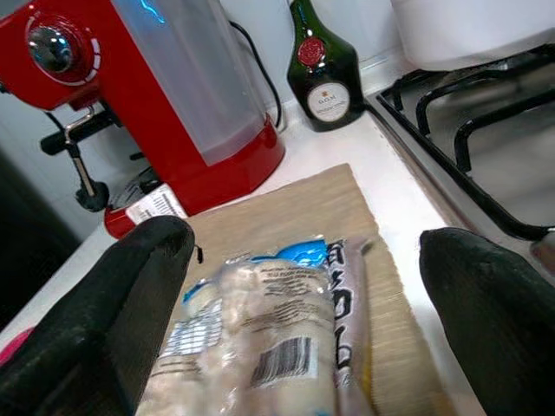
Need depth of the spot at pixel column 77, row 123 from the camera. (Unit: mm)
Its depth is about 451 millimetres.
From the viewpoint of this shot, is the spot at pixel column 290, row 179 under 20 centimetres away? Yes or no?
no
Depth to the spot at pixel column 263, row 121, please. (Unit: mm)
I'd estimate 451 millimetres.
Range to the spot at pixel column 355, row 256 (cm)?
About 21.7 centimetres.
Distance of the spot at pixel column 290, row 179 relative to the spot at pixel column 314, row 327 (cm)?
I'd say 27.4 centimetres.
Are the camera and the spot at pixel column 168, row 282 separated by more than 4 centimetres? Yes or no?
yes
